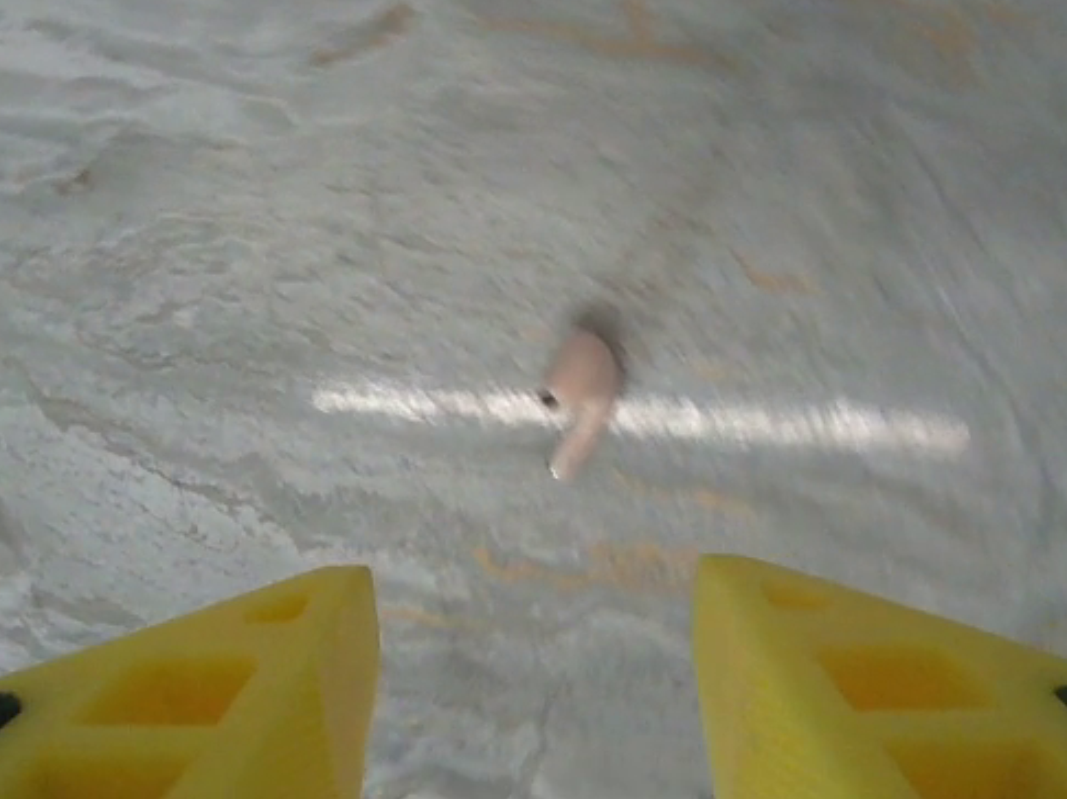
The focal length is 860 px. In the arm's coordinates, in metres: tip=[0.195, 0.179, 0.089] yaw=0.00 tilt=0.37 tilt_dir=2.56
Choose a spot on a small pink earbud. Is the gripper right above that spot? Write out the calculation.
Small pink earbud: at (582, 391)
Where the gripper would land: (656, 365)
Gap right in the image: about -0.014 m
Gap up in the image: about -0.006 m
Image right, in the arm's axes = (cos(yaw), sin(yaw)) = (cos(0.00), sin(0.00)) = (1.000, 0.000)
Image up, in the arm's axes = (-sin(yaw), cos(yaw)) = (0.000, 1.000)
Move = gap right * image right + gap up * image up = -0.014 * (1.000, 0.000) + (-0.006) * (0.000, 1.000) = (-0.014, -0.006) m
Goal = tip + move = (0.195, 0.179) + (-0.014, -0.006) = (0.181, 0.173) m
Distance to move = sqrt((-0.014)^2 + (-0.006)^2) = 0.015 m
Lined up (within 0.02 m)? 0.015 < 0.02, so yes
